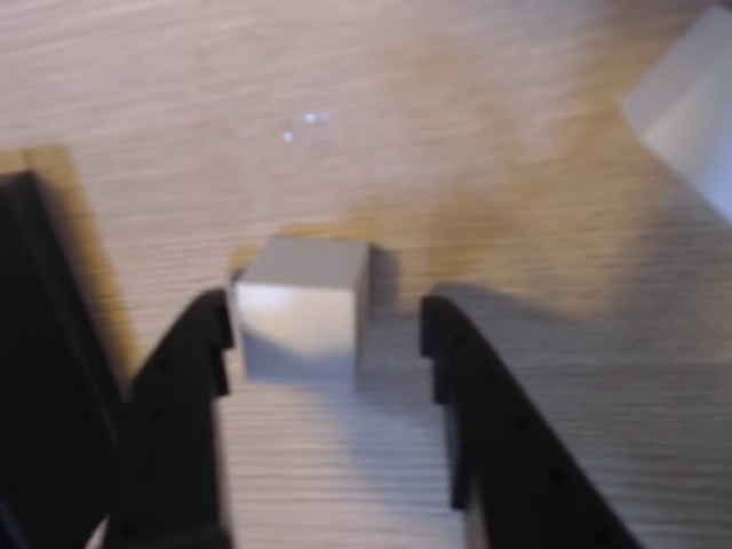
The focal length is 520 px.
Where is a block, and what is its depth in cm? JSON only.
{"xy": [301, 297], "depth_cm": 11.5}
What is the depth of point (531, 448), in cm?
7.8
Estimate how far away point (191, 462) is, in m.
0.07
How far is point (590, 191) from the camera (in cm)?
12.3
